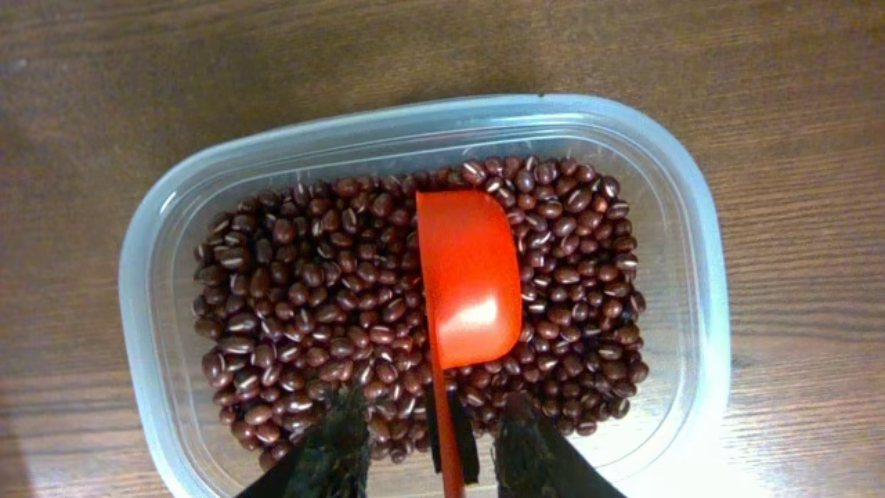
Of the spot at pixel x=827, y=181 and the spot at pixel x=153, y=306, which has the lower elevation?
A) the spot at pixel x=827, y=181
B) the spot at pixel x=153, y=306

A

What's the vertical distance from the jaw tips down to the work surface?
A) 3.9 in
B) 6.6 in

A

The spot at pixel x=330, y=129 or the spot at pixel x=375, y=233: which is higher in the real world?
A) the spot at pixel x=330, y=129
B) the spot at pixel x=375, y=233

A

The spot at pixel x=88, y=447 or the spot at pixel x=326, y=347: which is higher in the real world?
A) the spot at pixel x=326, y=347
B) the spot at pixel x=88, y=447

A

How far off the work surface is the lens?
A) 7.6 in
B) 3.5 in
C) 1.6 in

A

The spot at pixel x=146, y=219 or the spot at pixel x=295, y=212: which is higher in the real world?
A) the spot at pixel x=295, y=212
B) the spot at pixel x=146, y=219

B

